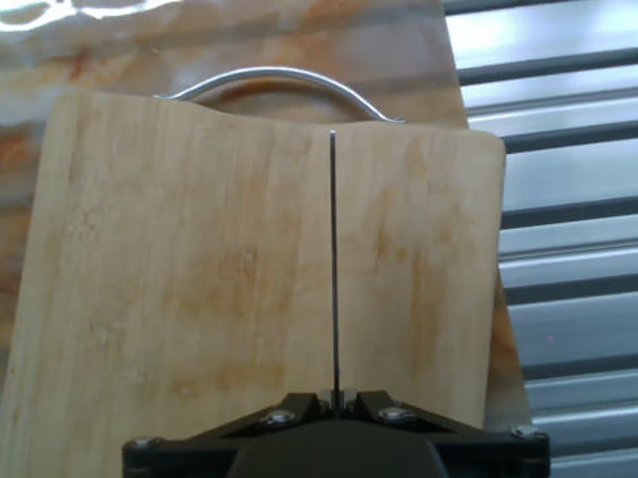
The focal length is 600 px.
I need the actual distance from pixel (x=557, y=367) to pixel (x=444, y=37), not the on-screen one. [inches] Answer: About 7.2 in apart.
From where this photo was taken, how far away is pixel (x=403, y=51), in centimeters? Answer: Approximately 32.3 cm.
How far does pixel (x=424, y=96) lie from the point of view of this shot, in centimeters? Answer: 32.0 cm or so.
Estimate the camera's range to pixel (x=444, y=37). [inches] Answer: It's about 12.7 in away.
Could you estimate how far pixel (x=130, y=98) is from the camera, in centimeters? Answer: I'd say 31.5 cm.
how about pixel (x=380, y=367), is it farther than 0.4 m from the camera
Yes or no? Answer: No
